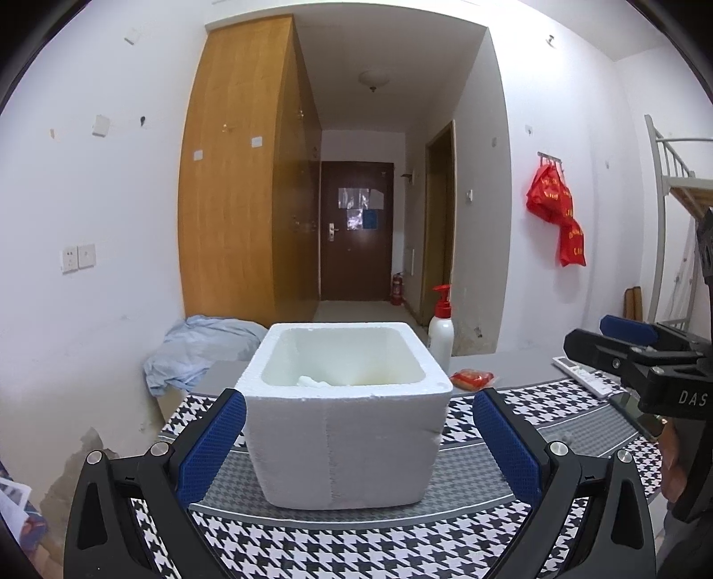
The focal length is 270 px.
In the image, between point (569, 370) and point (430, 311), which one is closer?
point (569, 370)

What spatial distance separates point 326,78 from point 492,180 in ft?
6.119

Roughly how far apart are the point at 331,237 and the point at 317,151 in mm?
1237

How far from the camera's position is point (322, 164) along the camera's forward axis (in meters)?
3.494

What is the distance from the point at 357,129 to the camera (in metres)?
3.349

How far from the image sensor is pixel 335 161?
11.465ft

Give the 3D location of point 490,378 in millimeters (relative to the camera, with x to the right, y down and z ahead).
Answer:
(256, 134, 477)

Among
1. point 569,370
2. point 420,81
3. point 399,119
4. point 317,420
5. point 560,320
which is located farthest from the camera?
point 399,119

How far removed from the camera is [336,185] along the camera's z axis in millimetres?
3590

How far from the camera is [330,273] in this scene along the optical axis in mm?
3928

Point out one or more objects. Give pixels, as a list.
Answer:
- houndstooth-covered table (339, 548)

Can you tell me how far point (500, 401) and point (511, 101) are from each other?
1766 mm

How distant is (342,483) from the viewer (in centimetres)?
22.3

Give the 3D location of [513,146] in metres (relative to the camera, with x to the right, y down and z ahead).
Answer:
(0.851, -0.898, 1.133)

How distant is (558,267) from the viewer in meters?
1.330

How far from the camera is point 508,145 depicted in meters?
1.156

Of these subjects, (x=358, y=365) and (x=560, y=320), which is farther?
(x=560, y=320)

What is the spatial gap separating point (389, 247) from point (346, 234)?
0.645 metres
